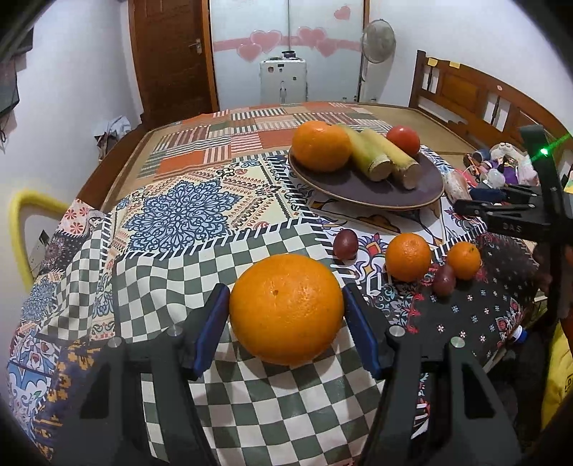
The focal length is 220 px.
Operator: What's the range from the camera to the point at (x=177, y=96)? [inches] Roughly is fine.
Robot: The camera is 78in from the point at (x=177, y=96).
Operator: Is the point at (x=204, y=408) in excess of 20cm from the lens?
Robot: No.
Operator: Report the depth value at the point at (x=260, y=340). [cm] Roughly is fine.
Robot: Maybe 9cm.
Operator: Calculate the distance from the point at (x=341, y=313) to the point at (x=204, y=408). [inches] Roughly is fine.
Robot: About 4in, straight-line.
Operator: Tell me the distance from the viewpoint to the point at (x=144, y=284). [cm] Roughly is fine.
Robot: The camera is 14cm from the point at (x=144, y=284).
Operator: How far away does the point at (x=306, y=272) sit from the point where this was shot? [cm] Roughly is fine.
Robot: About 11cm.
